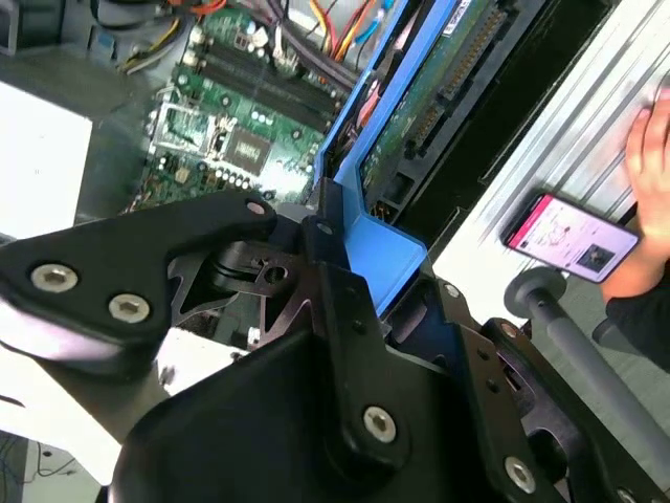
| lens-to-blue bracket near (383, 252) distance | 12.6 cm |
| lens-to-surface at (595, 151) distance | 45.3 cm |
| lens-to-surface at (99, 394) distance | 6.4 cm |
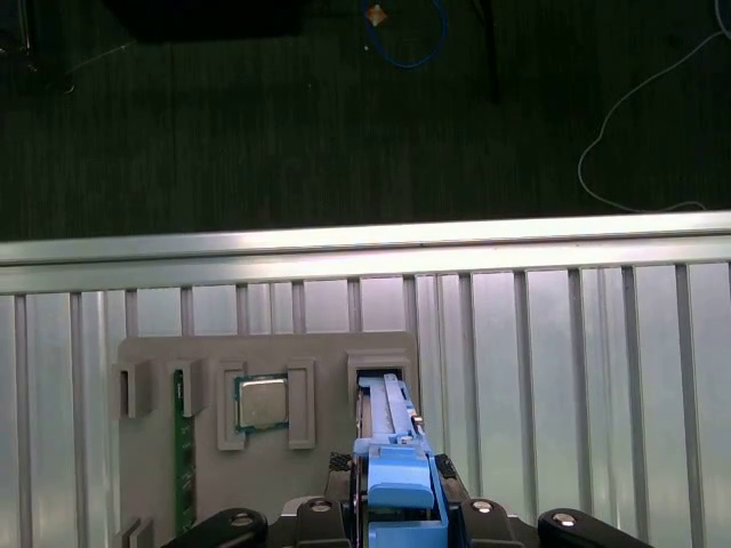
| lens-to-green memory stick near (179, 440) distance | 29.0 cm |
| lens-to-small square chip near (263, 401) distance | 30.0 cm |
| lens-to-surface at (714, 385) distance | 32.3 cm |
